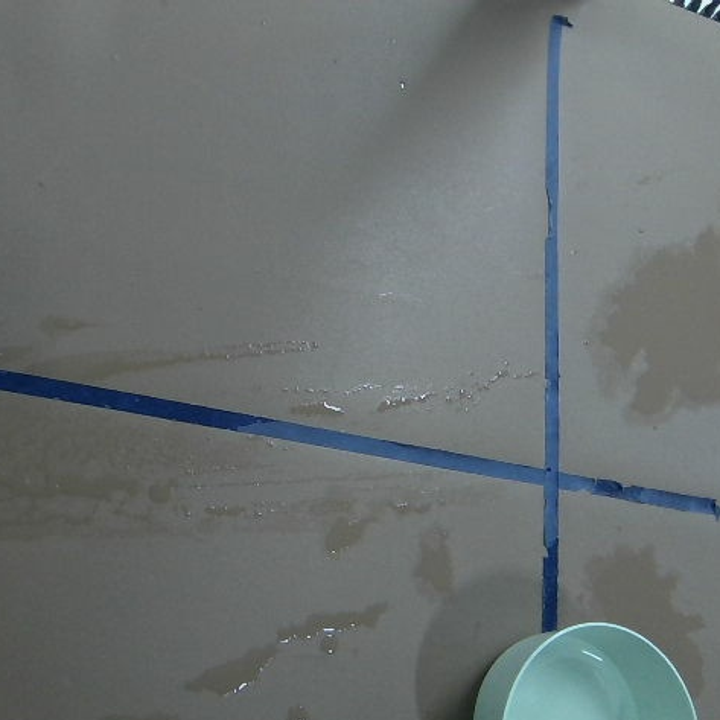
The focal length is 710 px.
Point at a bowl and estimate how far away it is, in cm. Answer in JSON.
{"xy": [588, 688], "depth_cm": 39.6}
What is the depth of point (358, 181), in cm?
43.7
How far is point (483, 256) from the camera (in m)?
0.451
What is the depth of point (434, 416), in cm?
41.4
